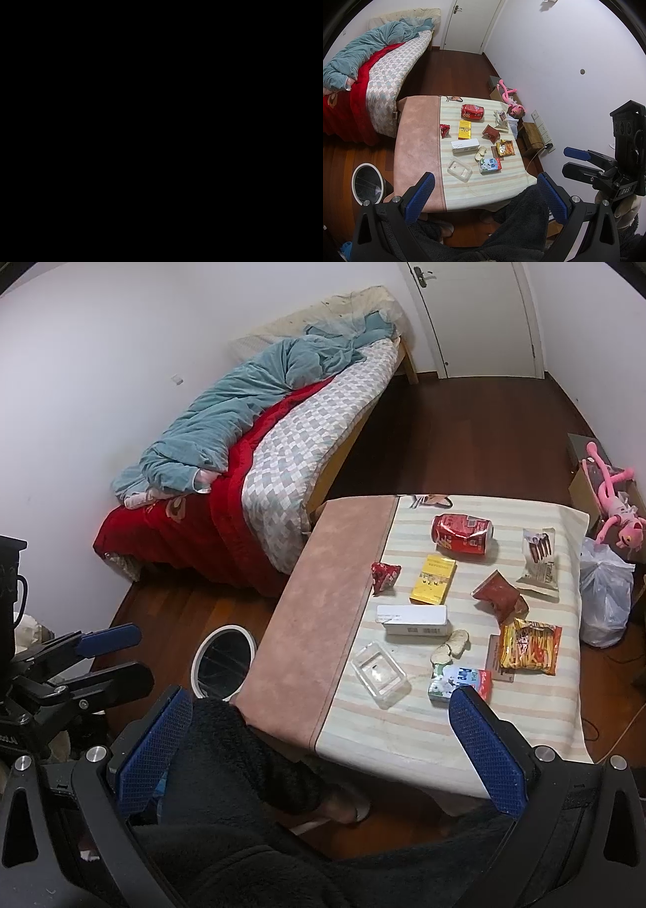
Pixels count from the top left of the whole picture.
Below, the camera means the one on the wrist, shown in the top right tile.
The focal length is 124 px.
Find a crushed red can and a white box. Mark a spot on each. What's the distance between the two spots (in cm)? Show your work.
Crushed red can: pixel (472, 111), depth ≈ 58.3 cm
White box: pixel (464, 145), depth ≈ 48.2 cm
Difference across the image ≈ 15.7 cm
Depth difference = 58.3 − 48.2 = 10.1 cm
Straight-line distance = √(difference across the image² + depth difference²) = √(15.7² + 10.1²) = 18.7 cm
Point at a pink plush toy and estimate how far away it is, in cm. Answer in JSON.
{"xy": [509, 99], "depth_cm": 127.1}
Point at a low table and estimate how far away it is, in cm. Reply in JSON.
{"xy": [418, 141], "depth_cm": 46.6}
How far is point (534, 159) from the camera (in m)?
1.196
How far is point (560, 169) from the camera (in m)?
0.916
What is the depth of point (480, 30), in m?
1.818
